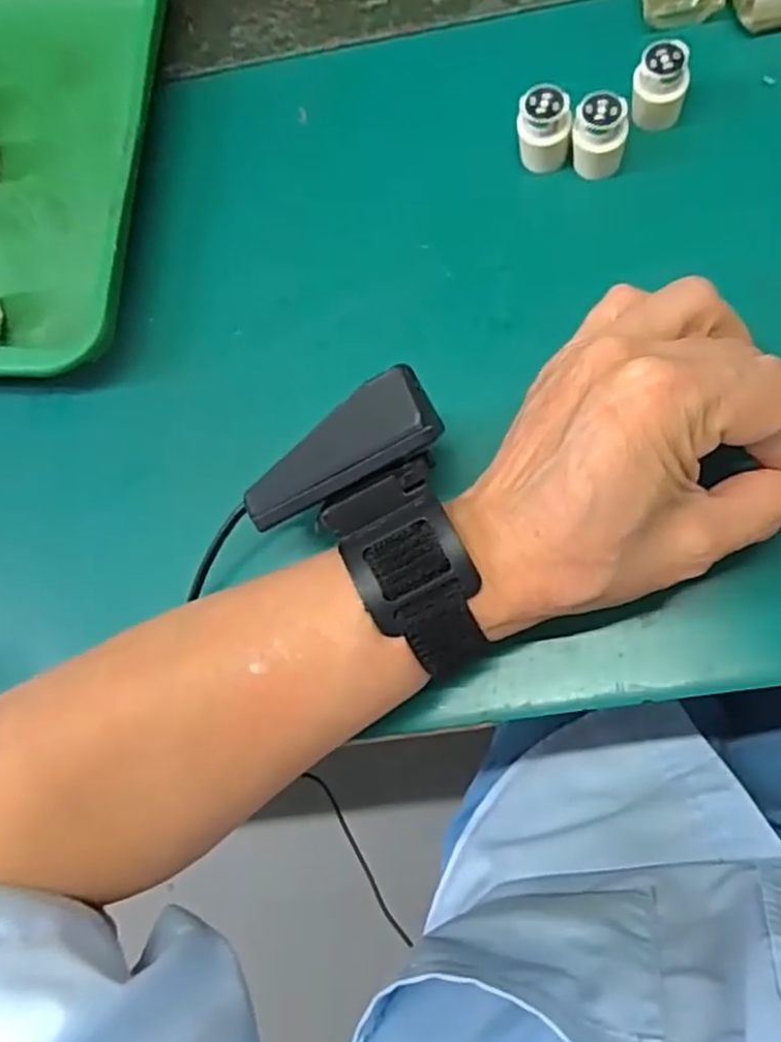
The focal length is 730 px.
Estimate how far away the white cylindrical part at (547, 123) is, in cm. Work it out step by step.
Endpoints: (544, 83), (544, 173)
True size ≈ 3.7 cm
Size in pixels = 173 - 83 = 90 px
Depth = focal length * true size / size in pixels = 730 * 3.7 / 90 = 30.0 cm
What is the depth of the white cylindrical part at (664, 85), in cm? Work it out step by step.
Endpoints: (663, 39), (658, 131)
True size ≈ 3.7 cm
Size in pixels = sqrt((663 - 658)^2 + (131 - 39)^2) = 92 px
Depth = focal length * true size / size in pixels = 730 * 3.7 / 92 = 29.4 cm
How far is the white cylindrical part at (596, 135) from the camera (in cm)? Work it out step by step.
Endpoints: (607, 90), (591, 180)
True size ≈ 3.7 cm
Size in pixels = sqrt((607 - 591)^2 + (180 - 90)^2) = 91 px
Depth = focal length * true size / size in pixels = 730 * 3.7 / 91 = 29.7 cm
